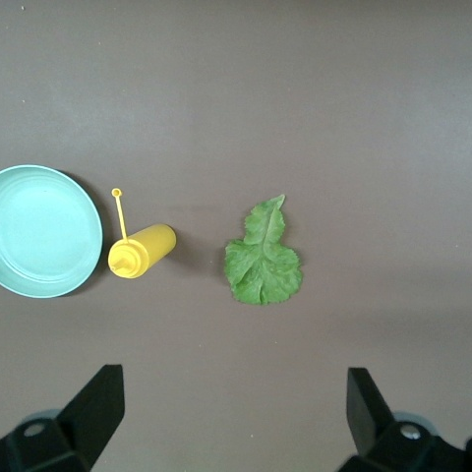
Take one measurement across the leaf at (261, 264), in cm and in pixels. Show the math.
True size ~ 14.0 cm
Opposite edges: (250, 214), (270, 302)
Size in pixels = sqrt((270 - 250)**2 + (302 - 214)**2) = 90 px
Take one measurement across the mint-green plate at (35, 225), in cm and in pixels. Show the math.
True size ~ 19.8 cm
Opposite edges: (35, 165), (35, 297)
Size in pixels = 297 - 165 = 132 px
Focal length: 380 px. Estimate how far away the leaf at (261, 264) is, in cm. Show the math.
Depth = focal length * true size / size in pixels = 380 * 14.0 / 90 = 59.1 cm
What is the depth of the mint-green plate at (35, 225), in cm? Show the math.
Depth = focal length * true size / size in pixels = 380 * 19.8 / 132 = 57.0 cm
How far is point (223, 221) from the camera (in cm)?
57.5
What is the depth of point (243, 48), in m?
0.534
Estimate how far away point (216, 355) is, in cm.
61.0
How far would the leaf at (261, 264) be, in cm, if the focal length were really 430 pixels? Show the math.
Depth = focal length * true size / size in pixels = 430 * 14.0 / 90 = 66.9 cm
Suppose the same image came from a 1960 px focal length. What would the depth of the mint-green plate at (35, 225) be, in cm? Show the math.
Depth = focal length * true size / size in pixels = 1960 * 19.8 / 132 = 294.0 cm
